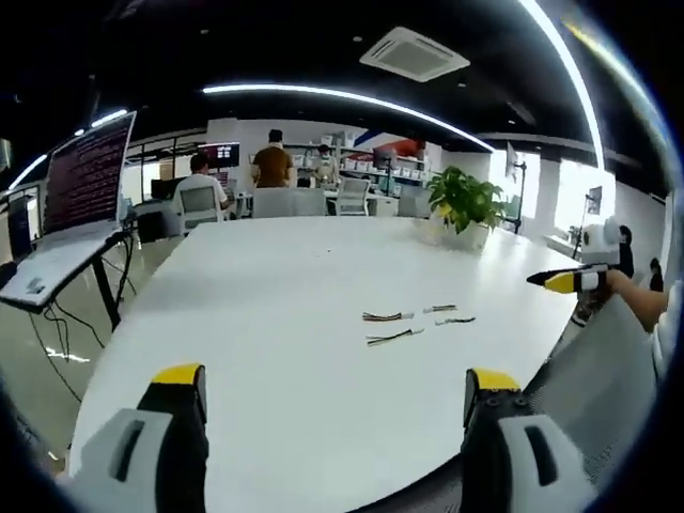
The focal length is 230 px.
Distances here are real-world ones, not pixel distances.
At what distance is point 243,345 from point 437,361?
27.1cm

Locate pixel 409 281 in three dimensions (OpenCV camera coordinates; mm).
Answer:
(167, 37, 512)

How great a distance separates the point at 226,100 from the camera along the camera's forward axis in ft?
11.462

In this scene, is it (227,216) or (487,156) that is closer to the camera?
(227,216)

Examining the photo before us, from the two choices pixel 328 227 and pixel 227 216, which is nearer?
pixel 328 227

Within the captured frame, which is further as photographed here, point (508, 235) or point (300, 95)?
point (300, 95)

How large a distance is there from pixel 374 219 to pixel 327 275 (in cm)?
84.4

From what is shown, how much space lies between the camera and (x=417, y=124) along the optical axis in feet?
16.526

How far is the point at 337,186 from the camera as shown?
4069mm

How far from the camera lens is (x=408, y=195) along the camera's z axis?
2782 millimetres

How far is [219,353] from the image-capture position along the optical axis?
25.8 cm

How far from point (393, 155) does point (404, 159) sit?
6.473 ft

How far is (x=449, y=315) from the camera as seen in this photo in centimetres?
37.8

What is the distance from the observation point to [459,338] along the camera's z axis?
12.41 inches

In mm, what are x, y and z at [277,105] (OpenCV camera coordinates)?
(-1462, -3815, 4218)

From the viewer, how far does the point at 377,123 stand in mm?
5263

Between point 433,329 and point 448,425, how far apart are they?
0.183 m
